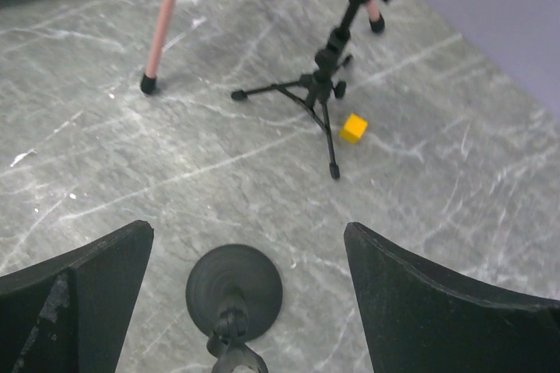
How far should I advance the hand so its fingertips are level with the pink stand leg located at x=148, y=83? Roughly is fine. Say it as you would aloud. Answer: Thirty centimetres
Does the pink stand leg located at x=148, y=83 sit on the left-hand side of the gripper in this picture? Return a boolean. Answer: True
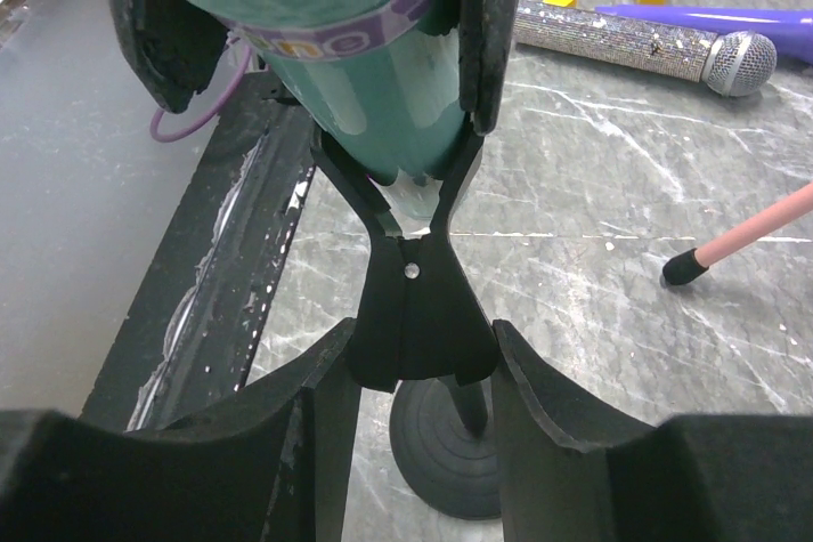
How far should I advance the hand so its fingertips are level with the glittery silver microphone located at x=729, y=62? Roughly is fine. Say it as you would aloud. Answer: Thirty centimetres
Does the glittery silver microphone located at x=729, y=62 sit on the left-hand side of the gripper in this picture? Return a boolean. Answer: False
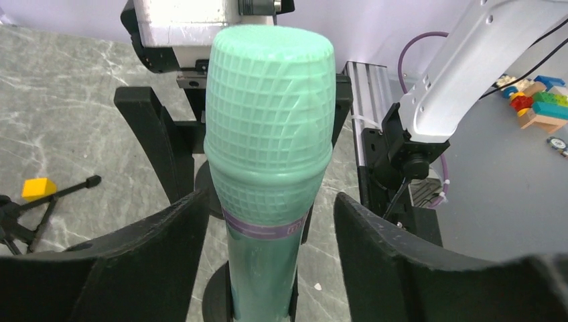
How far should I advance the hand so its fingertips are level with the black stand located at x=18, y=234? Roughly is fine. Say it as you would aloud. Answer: Six centimetres
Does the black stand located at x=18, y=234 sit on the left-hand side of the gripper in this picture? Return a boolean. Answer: True
